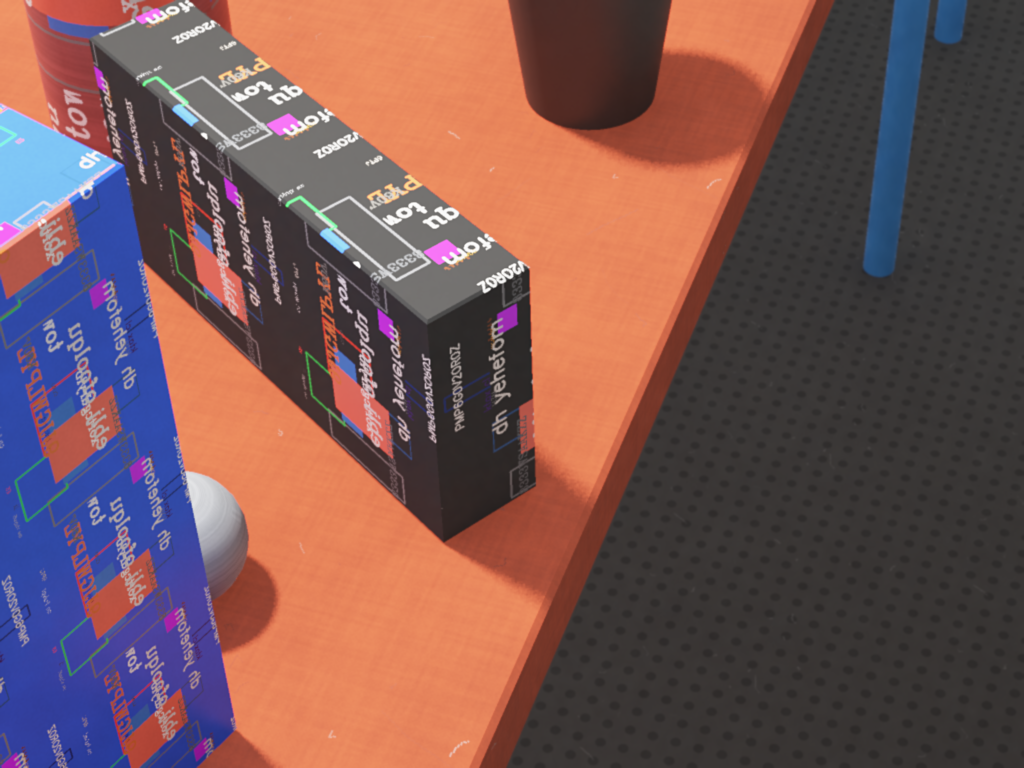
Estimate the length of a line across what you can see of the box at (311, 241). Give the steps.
Real size: about 19.4 cm
Edge pixels: (93, 37), (534, 450)
Size in the image = sqrt((534 - 93)^2 + (450 - 37)^2) = 604 px
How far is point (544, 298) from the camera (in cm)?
69.4
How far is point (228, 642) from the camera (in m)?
0.591
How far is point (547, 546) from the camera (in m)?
0.614
